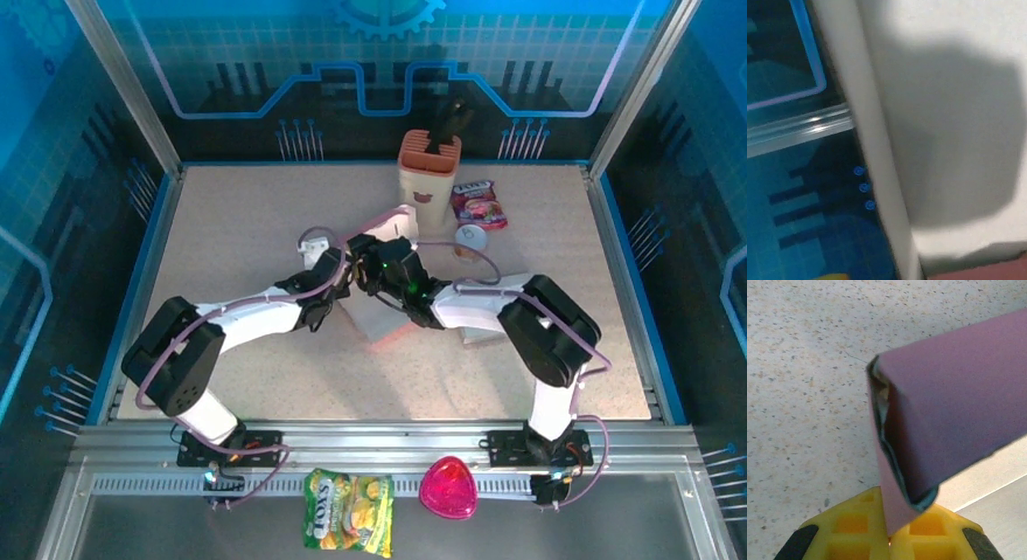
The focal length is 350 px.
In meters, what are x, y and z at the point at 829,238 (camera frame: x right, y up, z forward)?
(-0.103, -0.177, 0.639)

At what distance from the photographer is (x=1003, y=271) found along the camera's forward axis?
0.136 m

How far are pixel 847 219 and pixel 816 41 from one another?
1.020 feet

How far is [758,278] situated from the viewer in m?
0.611

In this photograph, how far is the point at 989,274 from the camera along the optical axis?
13.5 cm

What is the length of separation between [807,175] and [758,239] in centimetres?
14.2

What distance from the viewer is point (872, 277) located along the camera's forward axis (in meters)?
0.604

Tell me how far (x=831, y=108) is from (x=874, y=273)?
0.333 metres

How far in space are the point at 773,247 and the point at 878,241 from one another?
0.182m

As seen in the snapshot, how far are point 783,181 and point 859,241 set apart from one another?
18.7 centimetres

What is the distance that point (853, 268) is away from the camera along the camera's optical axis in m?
0.612

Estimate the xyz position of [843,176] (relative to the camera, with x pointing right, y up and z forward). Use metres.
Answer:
(-0.082, -0.071, 0.694)

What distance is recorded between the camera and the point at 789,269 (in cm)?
61.6

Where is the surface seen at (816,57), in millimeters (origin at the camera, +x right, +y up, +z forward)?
(-113, 136, 607)

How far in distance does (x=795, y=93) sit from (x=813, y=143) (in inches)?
4.39

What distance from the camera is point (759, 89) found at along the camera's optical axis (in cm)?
63.4

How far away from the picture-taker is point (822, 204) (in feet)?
2.193

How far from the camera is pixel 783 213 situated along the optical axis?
662 millimetres
